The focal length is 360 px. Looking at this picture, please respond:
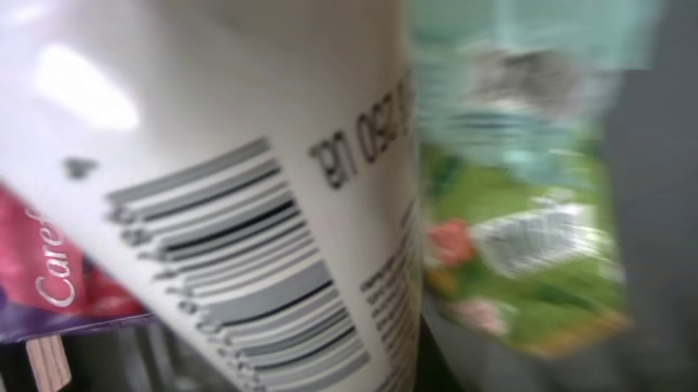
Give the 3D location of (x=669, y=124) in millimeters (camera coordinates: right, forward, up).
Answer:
(140, 154, 32)

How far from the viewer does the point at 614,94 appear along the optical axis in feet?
0.497

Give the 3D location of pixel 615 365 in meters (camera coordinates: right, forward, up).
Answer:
(0.127, 0.168, -0.081)

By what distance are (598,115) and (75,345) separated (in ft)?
0.799

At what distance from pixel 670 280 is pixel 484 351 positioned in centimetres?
9.2

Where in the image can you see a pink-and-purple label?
[56, 294]

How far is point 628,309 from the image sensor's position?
0.165 meters

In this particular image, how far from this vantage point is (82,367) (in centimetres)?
14.9

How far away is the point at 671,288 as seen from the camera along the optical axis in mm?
164

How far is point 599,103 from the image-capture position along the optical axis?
0.152 meters

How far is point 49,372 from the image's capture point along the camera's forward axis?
0.445 feet

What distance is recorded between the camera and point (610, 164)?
156 mm

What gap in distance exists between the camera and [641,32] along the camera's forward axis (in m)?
0.147

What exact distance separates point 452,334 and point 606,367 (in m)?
0.078

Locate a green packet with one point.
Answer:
(513,218)

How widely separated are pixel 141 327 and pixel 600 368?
0.217 meters
